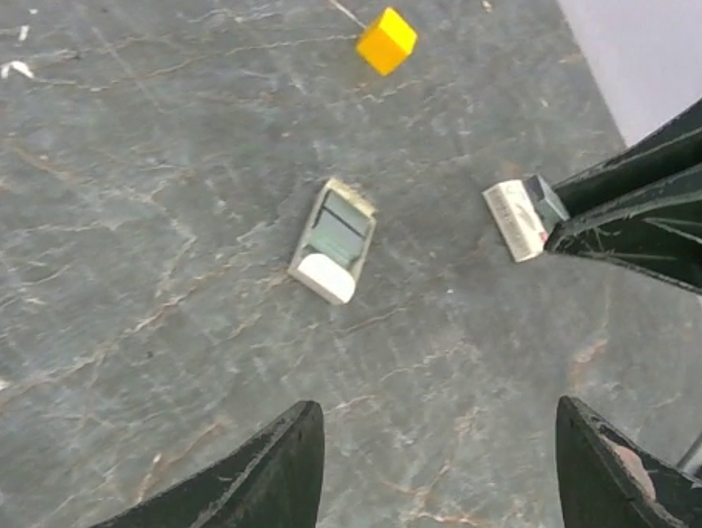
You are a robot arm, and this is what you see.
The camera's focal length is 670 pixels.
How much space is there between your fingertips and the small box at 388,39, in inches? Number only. 12.9
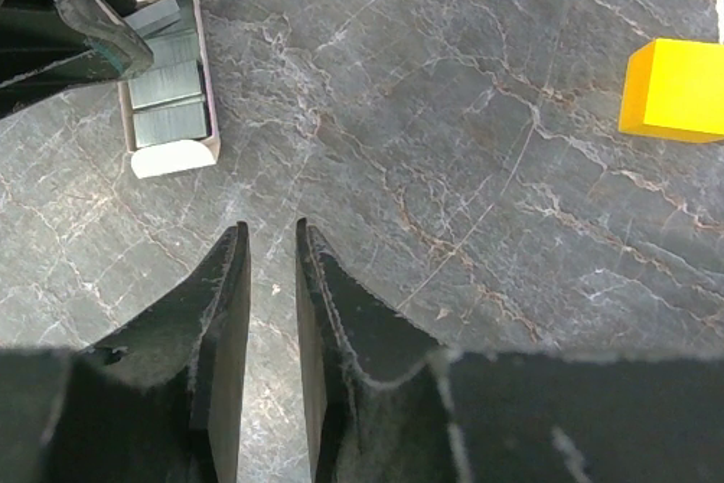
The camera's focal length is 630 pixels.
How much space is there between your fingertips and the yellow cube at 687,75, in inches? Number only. 5.0
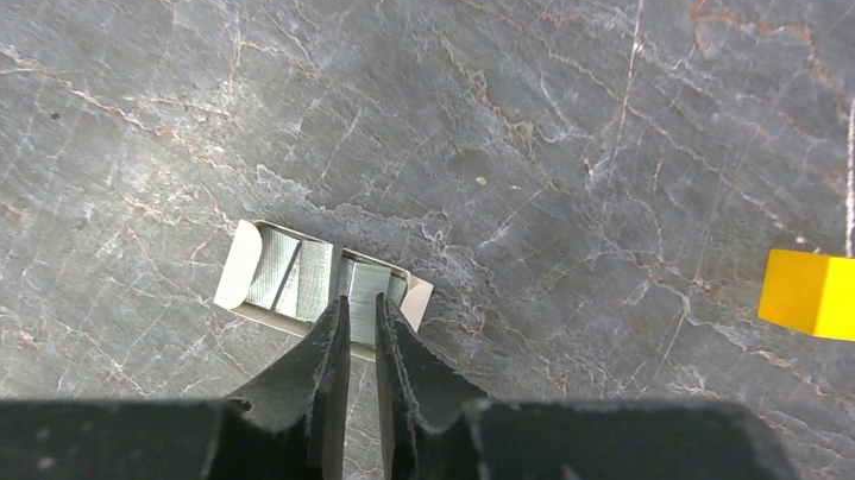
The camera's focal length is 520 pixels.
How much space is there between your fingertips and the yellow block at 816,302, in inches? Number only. 5.6
